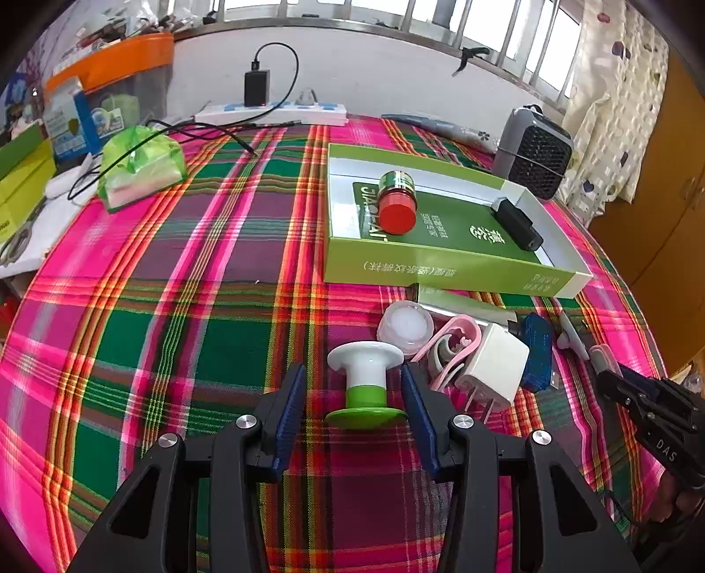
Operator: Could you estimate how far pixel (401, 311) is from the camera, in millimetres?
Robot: 137 millimetres
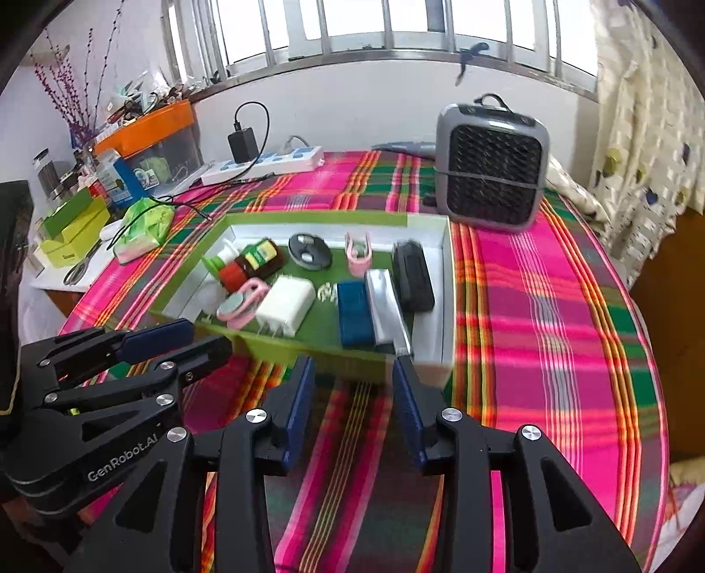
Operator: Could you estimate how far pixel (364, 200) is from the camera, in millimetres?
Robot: 317 millimetres
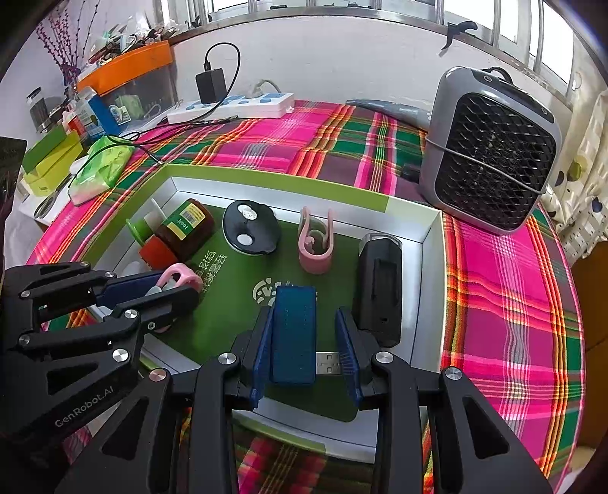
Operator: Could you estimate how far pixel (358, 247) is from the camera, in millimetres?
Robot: 159 millimetres
